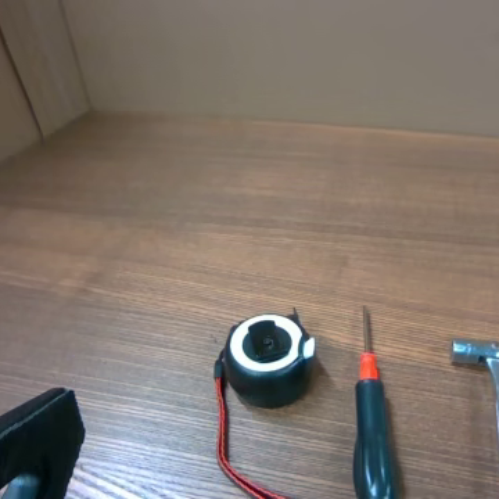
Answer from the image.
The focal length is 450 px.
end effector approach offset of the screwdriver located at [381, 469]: 8.2cm
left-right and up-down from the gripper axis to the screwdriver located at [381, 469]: right by 4.2cm, then down by 12.4cm
